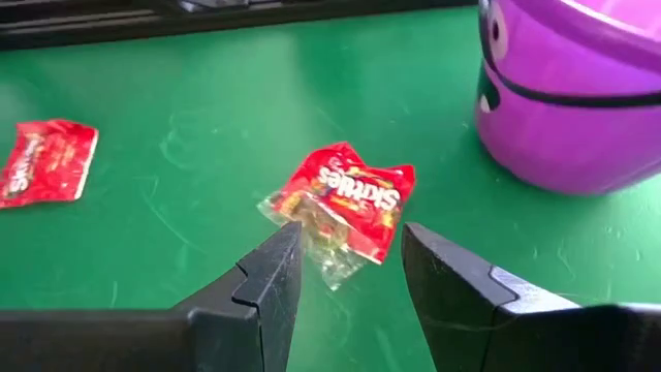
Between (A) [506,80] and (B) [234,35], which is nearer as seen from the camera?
(A) [506,80]

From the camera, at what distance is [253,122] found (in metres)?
0.28

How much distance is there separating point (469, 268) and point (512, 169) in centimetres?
18.0

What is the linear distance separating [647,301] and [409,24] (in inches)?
11.17

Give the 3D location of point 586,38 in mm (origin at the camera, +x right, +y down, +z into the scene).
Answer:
(90, -51, 116)

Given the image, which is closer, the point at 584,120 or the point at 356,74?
the point at 584,120

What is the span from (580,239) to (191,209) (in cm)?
26.2

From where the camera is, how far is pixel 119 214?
0.25 metres

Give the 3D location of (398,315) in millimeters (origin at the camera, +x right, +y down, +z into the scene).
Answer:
(41, 77, 197)

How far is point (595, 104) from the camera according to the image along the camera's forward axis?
135 mm

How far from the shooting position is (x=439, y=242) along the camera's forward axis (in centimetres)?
8.9

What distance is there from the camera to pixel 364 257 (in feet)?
0.70

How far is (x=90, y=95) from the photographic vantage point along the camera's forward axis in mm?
318

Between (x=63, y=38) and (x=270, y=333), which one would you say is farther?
(x=63, y=38)

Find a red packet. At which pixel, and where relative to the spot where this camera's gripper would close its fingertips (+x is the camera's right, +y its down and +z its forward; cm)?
[346,196], offset (0.1, -1.0, 11.5)

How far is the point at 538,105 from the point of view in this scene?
0.16 m

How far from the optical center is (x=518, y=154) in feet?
0.67

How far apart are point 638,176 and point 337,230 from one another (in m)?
0.17
